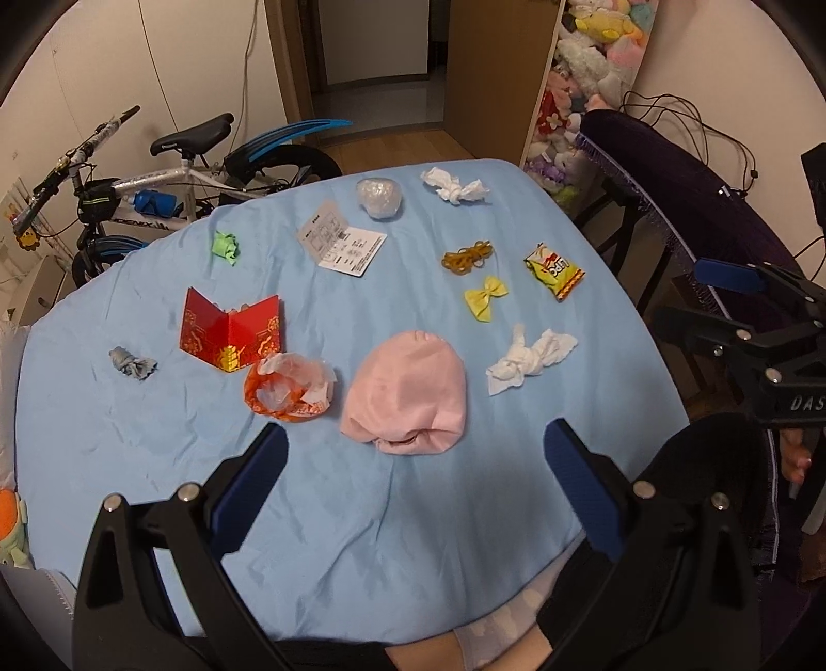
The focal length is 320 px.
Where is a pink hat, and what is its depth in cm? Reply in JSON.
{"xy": [406, 397], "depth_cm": 28.1}
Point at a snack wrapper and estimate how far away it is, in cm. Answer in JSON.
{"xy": [555, 271], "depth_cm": 38.9}
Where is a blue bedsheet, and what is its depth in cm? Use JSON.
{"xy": [365, 543], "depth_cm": 26.2}
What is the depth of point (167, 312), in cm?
38.8
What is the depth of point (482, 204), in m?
0.487
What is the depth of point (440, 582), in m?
0.246
